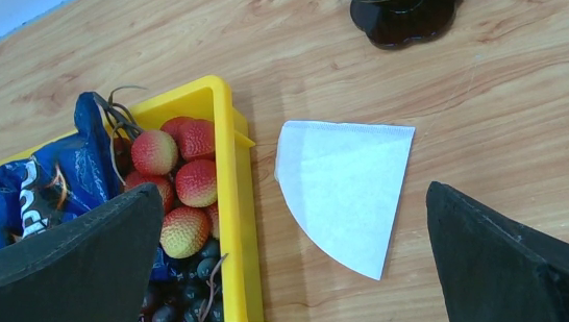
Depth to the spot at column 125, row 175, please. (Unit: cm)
36.3 cm
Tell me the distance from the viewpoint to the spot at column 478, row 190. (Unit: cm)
30.7 cm
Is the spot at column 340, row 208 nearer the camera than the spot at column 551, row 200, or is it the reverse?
The spot at column 551, row 200
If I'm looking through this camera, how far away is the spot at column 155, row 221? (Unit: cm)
14.4 cm
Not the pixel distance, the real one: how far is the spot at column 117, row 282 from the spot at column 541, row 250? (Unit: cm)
9.8 cm
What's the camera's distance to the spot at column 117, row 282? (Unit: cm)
11.5 cm
